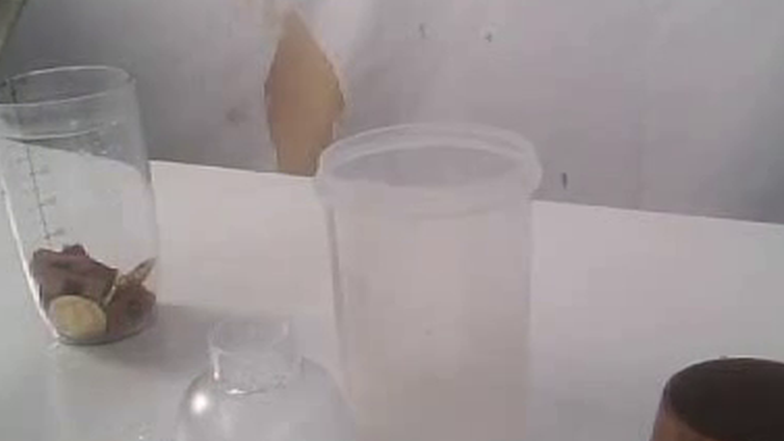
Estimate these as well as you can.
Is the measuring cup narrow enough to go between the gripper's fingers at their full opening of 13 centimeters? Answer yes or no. yes
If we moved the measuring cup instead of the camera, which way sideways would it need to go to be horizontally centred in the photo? right
